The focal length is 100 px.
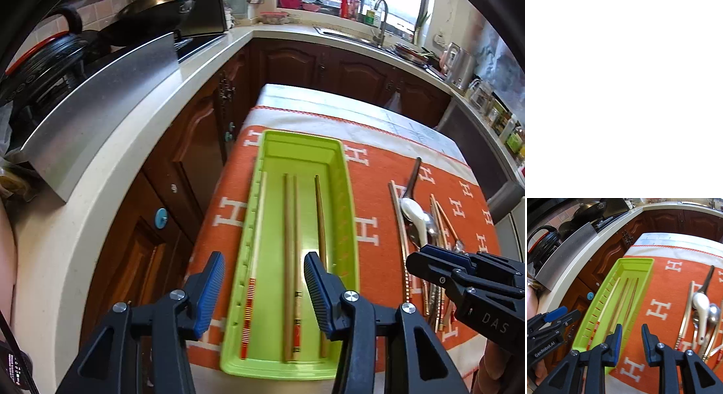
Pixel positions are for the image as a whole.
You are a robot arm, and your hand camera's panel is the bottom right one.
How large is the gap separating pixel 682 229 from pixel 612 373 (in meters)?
1.03

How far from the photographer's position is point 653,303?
229mm

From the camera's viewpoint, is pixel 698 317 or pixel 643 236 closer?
pixel 698 317

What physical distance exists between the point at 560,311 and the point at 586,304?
0.27 metres

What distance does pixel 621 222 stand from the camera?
0.45 meters

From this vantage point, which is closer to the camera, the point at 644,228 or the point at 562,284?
the point at 562,284

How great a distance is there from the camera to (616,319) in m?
0.24

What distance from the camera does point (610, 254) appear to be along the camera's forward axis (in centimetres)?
49.5

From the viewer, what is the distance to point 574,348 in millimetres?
198

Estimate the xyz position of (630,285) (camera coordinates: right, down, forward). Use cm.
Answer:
(1.7, -3.1, 28.2)

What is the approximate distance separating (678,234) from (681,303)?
1.217 feet

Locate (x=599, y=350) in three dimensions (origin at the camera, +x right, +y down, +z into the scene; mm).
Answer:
(-21, 43, 69)

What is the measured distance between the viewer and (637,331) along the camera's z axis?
0.21 meters

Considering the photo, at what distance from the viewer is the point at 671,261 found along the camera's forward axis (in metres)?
0.27

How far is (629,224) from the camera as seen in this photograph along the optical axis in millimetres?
535

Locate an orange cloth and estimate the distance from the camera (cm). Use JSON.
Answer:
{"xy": [671, 280], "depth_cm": 24.0}

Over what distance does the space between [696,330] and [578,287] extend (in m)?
0.42

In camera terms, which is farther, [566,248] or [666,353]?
[566,248]

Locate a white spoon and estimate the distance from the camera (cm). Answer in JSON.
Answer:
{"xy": [701, 306], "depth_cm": 15.9}
